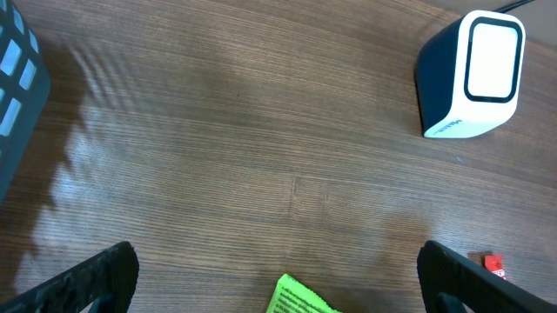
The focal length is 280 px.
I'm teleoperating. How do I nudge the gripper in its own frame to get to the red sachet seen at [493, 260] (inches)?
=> Using the gripper's own axes, the move from the fingertips to the red sachet seen at [493, 260] is 10.0 inches to the right, 7.2 inches down and 6.9 inches forward.
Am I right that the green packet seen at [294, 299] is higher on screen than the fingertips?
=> No.
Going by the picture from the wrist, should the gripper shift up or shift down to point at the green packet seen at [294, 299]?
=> In the camera picture, the jaws need to travel toward the green packet seen at [294, 299] by going down.
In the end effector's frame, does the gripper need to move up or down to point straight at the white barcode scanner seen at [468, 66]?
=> To aim directly at the white barcode scanner seen at [468, 66], the end effector must shift, in its own frame, up.
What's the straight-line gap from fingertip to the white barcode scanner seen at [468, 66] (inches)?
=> The distance from the fingertips to the white barcode scanner seen at [468, 66] is 12.0 inches.
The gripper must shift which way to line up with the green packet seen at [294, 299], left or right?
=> The side of the gripper that the green packet seen at [294, 299] is on is the right.
